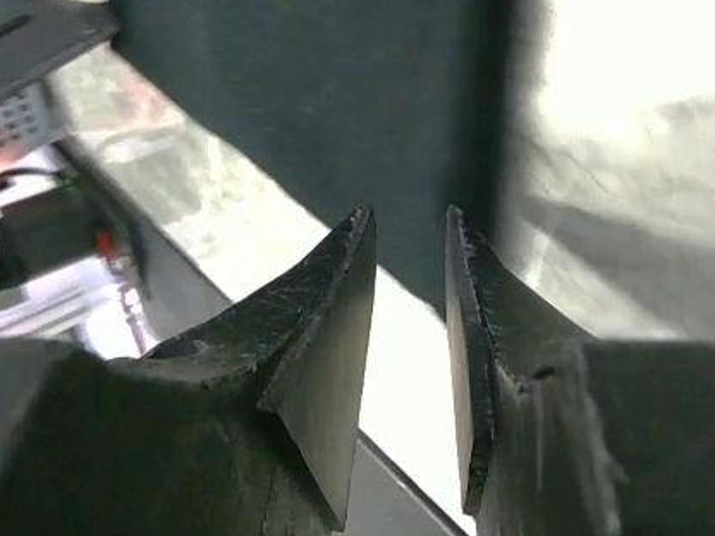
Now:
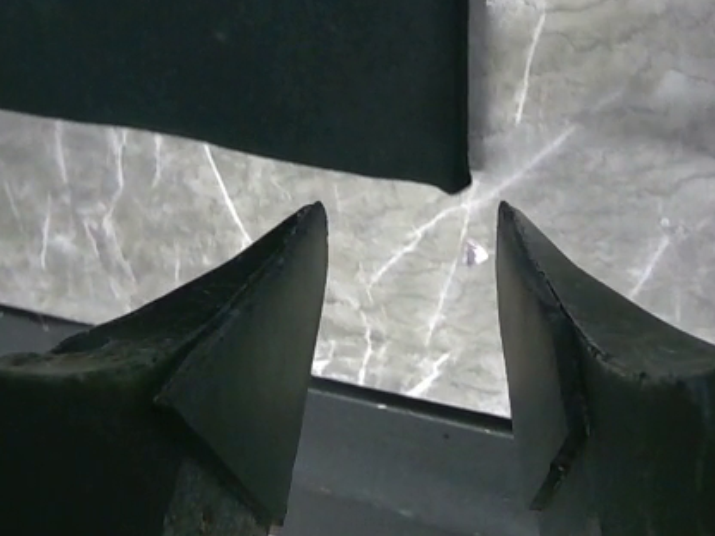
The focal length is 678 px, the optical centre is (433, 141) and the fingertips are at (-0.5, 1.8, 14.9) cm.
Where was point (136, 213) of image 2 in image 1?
[255, 225]
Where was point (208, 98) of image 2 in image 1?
[295, 160]
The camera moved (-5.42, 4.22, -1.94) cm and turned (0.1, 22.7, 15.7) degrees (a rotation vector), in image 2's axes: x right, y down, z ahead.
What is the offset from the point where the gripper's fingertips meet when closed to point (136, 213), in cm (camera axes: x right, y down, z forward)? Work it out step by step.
In image 1: (255, 225)
Lens distortion: small
Corrected for the turn = (255, 225) rotated by (-0.1, -22.7, -15.7) degrees = (-42, 340)
Disparity in x = -42 - 136 = -178 px
Pixels from centre = -42 - 433 = -475 px
Depth = (focal length * move right - pixels from centre * move ahead) / disparity = (678 * (-5.42) - (-475) * (-1.94)) / (-178) = (-3674.76 - 921.5) / (-178) = -4596.26 / (-178) = 25.8 cm
Right of the camera = (x - centre x) * depth / focal length = (136 - 433) * 25.8 / 678 = -11.3 cm
Down from the camera = (y - centre y) * depth / focal length = (213 - 141) * 25.8 / 678 = 2.7 cm
From the fingertips = (right, down, depth) - fingertips = (-11.3, 2.7, 25.8) - (-0.5, 1.8, 14.9) = (-10.8, 0.9, 10.9) cm
If I closed now, would that point be between the fingertips? no
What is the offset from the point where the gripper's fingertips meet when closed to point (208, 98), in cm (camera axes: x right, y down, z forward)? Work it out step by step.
In image 1: (295, 160)
Lens distortion: small
Corrected for the turn = (295, 160) rotated by (-0.1, -22.7, -15.7) degrees = (-10, 249)
Disparity in x = -10 - 208 = -218 px
Pixels from centre = -10 - 433 = -443 px
Depth = (focal length * move right - pixels from centre * move ahead) / disparity = (678 * (-5.42) - (-443) * (-1.94)) / (-218) = (-3674.76 - 859.42) / (-218) = -4534.18 / (-218) = 20.8 cm
Right of the camera = (x - centre x) * depth / focal length = (208 - 433) * 20.8 / 678 = -6.9 cm
Down from the camera = (y - centre y) * depth / focal length = (98 - 141) * 20.8 / 678 = -1.3 cm
From the fingertips = (right, down, depth) - fingertips = (-6.9, -1.3, 20.8) - (-0.5, 1.8, 14.9) = (-6.4, -3.1, 5.9) cm
If I closed now, would that point be between the fingertips? no
